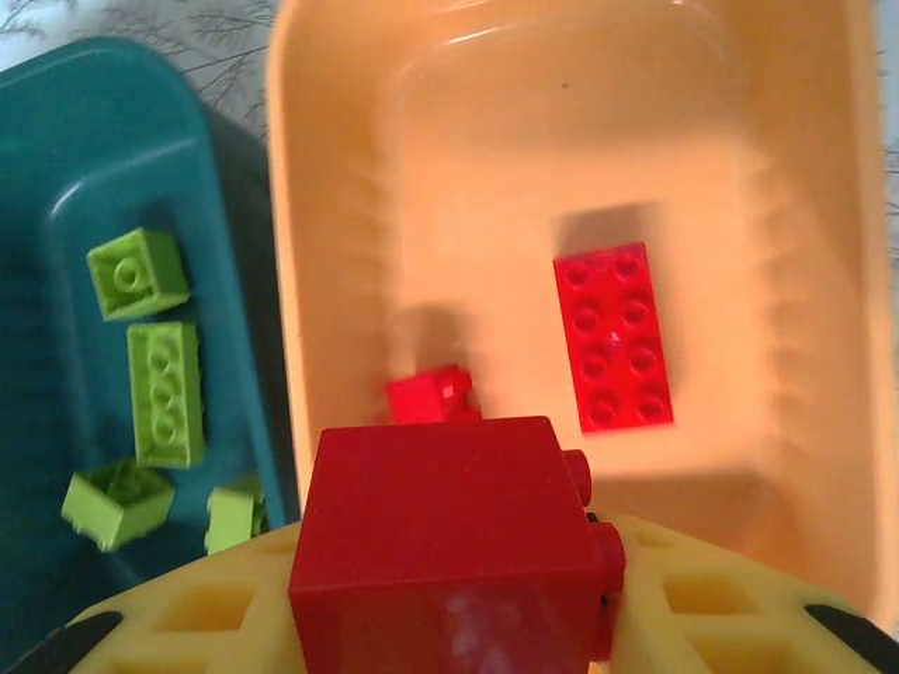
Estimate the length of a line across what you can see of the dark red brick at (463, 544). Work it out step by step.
Physical size ≈ 4.0 cm
Edges: (298, 544), (621, 544)
Size in the image = 621 - 298 = 323 px
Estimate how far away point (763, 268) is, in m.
0.185
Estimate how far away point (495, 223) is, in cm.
21.6
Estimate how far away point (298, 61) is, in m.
0.176
